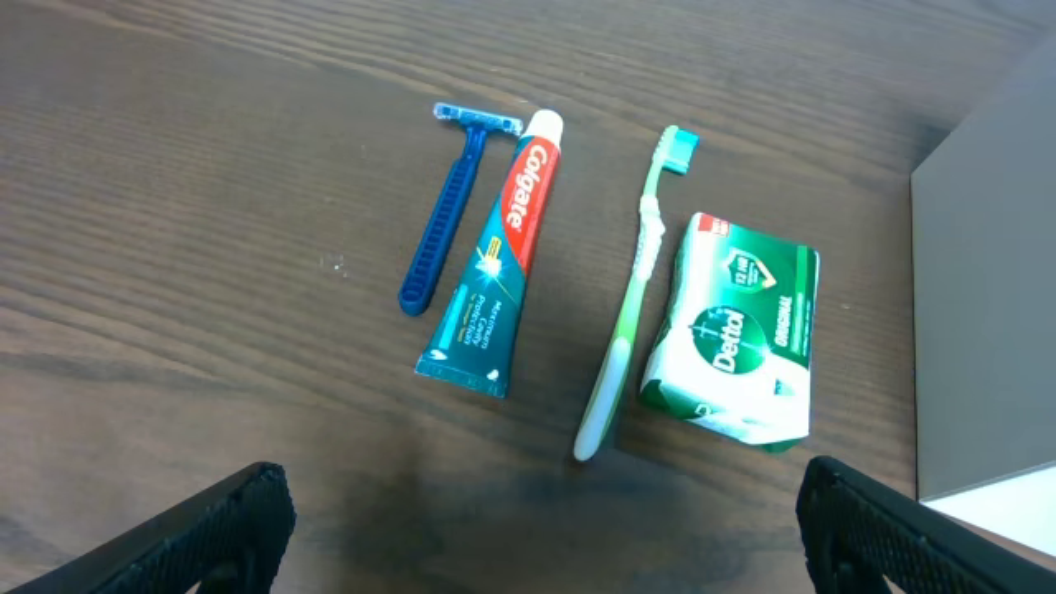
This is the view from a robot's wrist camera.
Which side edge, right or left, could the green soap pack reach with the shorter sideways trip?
right
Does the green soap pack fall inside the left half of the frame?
no
